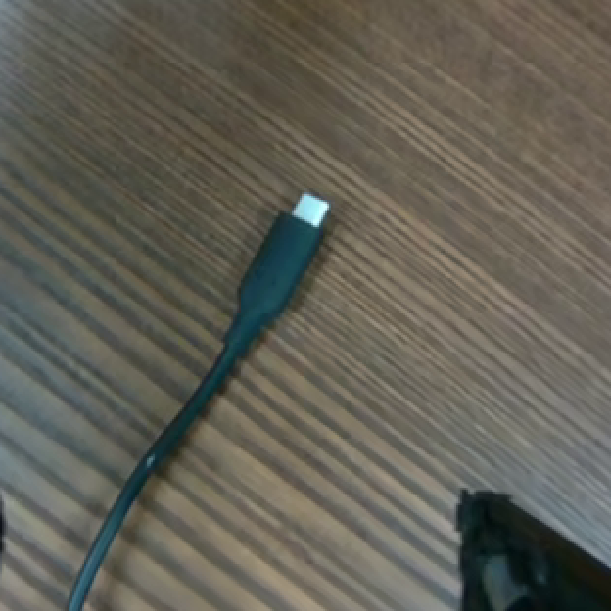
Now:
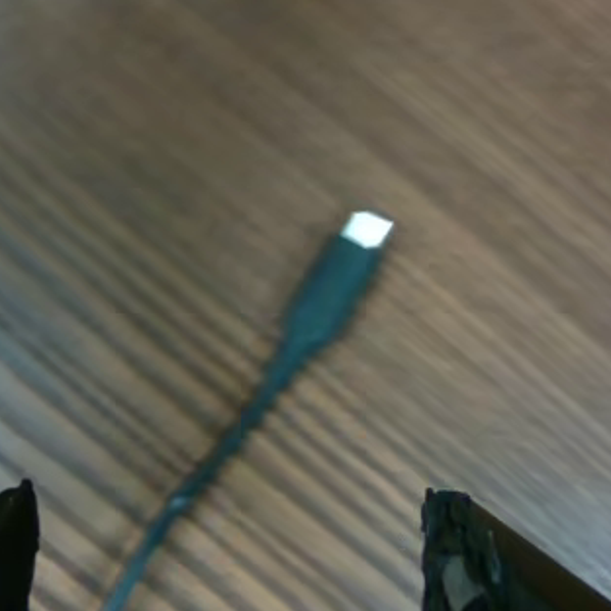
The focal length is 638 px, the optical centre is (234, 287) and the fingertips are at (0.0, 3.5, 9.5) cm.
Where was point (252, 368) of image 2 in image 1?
[214, 339]
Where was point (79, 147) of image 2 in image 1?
[53, 147]
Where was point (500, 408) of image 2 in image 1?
[444, 366]
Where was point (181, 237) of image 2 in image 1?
[145, 224]
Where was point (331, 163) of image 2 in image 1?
[279, 151]
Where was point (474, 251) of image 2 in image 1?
[412, 224]
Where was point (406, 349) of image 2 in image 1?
[355, 315]
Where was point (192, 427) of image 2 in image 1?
[162, 395]
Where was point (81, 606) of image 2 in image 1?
[68, 560]
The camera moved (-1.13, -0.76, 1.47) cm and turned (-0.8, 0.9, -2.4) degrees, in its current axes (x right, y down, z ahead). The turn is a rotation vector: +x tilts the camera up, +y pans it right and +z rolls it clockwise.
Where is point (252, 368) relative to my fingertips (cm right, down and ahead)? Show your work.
Same point in image 1: (214, 339)
Lens distortion: small
Corrected for the turn = (214, 339) rotated by (0.8, -0.9, 2.4) degrees = (202, 329)
Disparity in x = 202 − 252 = -50 px
Pixels from centre = 202 − 234 = -32 px
Depth = (focal length × move right − pixels from centre × move ahead) / disparity = (638 × (-1.13) − (-32) × 1.47) / (-50) = (-720.94 − (-47.04)) / (-50) = -673.9 / (-50) = 13.5 cm
Right of the camera = (x − centre x) × depth / focal length = (252 − 234) × 13.5 / 638 = 0.4 cm
Down from the camera = (y − centre y) × depth / focal length = (368 − 287) × 13.5 / 638 = 1.7 cm
Offset = (right, down, depth) − fingertips = (0.4, 1.7, 13.5) − (0.0, 3.5, 9.5) = (0.4, -1.8, 4.0) cm
Between the fingers? no
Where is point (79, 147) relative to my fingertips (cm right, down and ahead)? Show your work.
Same point in image 1: (53, 147)
Lens distortion: small
Corrected for the turn = (53, 147) rotated by (0.8, -0.9, 2.4) degrees = (48, 129)
Disparity in x = 48 − 79 = -31 px
Pixels from centre = 48 − 234 = -186 px
Depth = (focal length × move right − pixels from centre × move ahead) / disparity = (638 × (-1.13) − (-186) × 1.47) / (-31) = (-720.94 − (-273.42)) / (-31) = -447.52 / (-31) = 14.4 cm
Right of the camera = (x − centre x) × depth / focal length = (79 − 234) × 14.4 / 638 = -3.5 cm
Down from the camera = (y − centre y) × depth / focal length = (147 − 287) × 14.4 / 638 = -3.2 cm
Offset = (right, down, depth) − fingertips = (-3.5, -3.2, 14.4) − (0.0, 3.5, 9.5) = (-3.5, -6.7, 4.9) cm
Between the fingers? no
